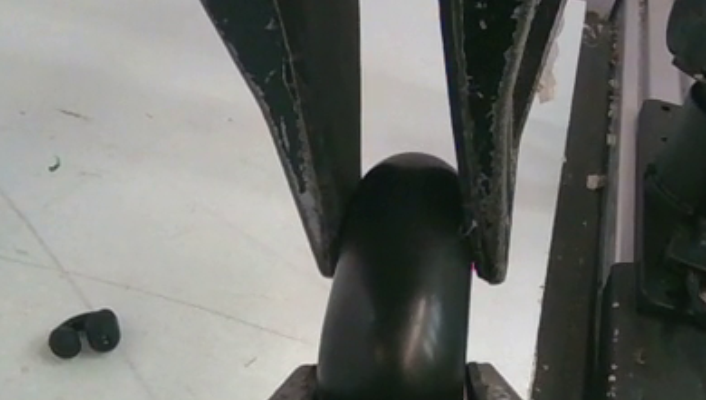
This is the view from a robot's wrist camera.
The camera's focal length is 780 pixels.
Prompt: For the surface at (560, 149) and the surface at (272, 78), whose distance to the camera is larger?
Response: The surface at (560, 149)

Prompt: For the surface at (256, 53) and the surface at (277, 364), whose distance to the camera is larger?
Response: The surface at (277, 364)

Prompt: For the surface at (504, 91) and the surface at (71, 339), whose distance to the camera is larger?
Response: The surface at (71, 339)

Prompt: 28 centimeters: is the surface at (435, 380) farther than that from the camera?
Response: No

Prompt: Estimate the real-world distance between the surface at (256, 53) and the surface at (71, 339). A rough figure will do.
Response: 22 centimeters

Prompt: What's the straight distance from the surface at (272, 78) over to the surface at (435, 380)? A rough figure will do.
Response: 5 centimeters

